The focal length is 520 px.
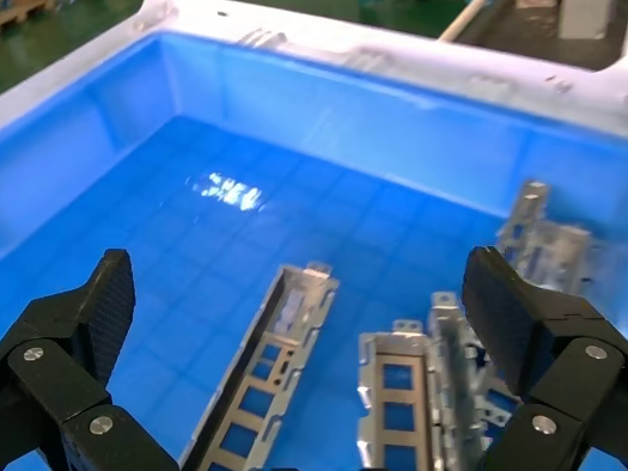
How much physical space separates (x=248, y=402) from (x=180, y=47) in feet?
0.927

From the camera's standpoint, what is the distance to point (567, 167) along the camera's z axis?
0.311 m

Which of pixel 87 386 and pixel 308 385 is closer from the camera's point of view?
pixel 87 386

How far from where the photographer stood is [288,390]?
0.239 m

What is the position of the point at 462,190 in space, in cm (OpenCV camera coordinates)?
(9.7, -3.0, 35.4)

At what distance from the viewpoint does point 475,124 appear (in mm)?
324

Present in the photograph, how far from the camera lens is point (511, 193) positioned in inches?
13.29

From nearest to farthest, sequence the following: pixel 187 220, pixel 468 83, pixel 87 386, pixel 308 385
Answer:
pixel 87 386 < pixel 308 385 < pixel 187 220 < pixel 468 83

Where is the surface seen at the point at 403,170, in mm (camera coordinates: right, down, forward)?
(61, -45, 368)

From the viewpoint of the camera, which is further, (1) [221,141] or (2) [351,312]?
(1) [221,141]

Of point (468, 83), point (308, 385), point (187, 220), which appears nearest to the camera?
point (308, 385)

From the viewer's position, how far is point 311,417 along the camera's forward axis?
0.840ft

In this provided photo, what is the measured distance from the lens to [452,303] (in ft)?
0.856

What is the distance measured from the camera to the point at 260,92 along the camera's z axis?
38.8 centimetres

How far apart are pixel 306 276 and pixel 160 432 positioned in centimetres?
11.0

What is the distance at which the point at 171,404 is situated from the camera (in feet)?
0.853

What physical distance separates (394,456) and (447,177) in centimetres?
18.7

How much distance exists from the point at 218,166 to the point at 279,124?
0.186 feet

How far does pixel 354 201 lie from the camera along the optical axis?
36.2cm

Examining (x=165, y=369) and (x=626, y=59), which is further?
(x=626, y=59)

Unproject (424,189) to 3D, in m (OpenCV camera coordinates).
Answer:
(0.075, -0.032, 0.367)

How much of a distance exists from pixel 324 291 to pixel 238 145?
0.176 metres

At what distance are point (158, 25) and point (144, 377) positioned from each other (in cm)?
44.9
